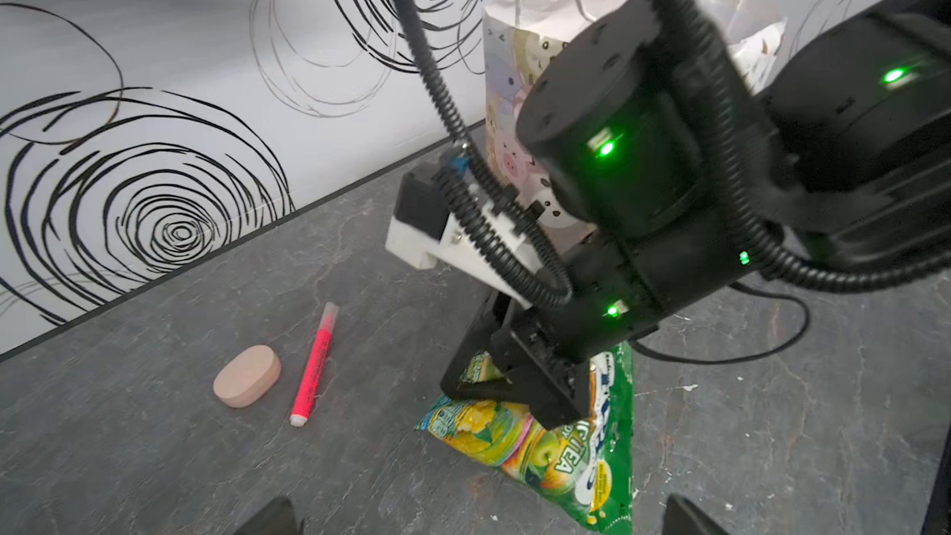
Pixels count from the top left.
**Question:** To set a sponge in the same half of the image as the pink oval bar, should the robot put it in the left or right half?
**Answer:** left

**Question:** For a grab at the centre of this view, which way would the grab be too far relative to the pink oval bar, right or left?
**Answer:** right

